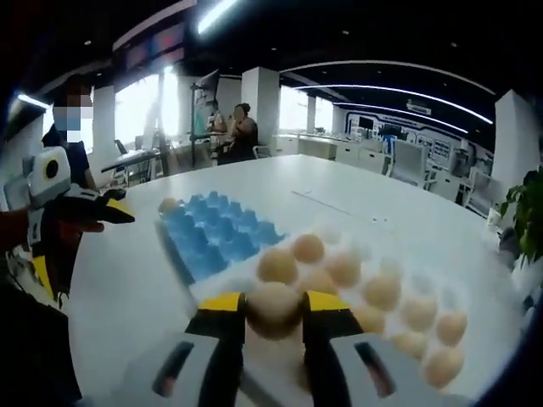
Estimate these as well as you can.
Prompt: I need to know whether the pale tan egg @ column 308, row 248 is too wide for fingers that open to 8.9 cm. Is it? Reply YES or NO.
Response: NO

Prompt: Seen in the photo, is the pale tan egg @ column 308, row 248 positioned left or right of the blue egg tray @ column 212, row 233?
Response: right

